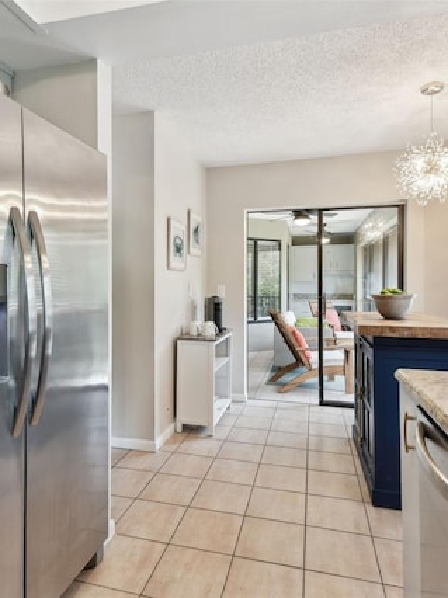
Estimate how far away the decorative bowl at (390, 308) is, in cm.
243.0
